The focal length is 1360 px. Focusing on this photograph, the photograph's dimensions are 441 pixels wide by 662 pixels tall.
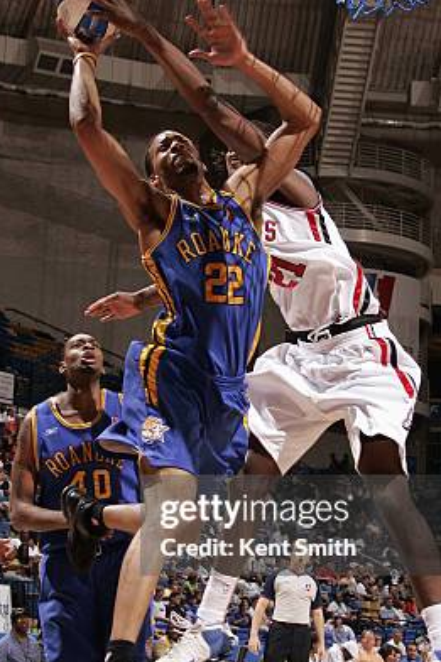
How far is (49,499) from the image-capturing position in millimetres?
5883

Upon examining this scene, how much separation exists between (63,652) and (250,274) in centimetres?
176

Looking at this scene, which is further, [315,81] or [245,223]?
[315,81]

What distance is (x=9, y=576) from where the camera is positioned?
14.6 meters

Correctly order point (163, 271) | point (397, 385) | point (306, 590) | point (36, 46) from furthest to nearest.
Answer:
1. point (36, 46)
2. point (306, 590)
3. point (397, 385)
4. point (163, 271)

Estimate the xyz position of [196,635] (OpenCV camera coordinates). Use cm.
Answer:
(-10, 125, 555)

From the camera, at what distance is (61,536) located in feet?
18.4

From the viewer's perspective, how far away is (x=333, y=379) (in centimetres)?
610

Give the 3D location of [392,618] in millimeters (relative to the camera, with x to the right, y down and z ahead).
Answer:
(1366, 2283, 10778)

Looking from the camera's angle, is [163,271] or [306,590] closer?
[163,271]

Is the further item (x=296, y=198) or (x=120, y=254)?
(x=120, y=254)

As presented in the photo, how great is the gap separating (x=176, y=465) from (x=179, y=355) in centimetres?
43

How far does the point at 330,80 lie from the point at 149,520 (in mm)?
20165

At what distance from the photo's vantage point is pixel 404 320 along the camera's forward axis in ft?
81.4

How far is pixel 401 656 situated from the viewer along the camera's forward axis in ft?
35.5

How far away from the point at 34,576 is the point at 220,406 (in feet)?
33.4

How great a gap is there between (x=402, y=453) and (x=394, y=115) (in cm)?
2074

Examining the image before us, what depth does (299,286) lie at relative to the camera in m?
6.34

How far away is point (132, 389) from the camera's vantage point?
5087 mm

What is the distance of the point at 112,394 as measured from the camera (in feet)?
19.9

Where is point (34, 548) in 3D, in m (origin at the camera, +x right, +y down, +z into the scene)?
(-2.13, 2.49, 15.60)

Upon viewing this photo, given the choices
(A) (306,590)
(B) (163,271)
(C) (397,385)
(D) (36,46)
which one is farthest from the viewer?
(D) (36,46)

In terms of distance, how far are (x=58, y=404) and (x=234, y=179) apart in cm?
136
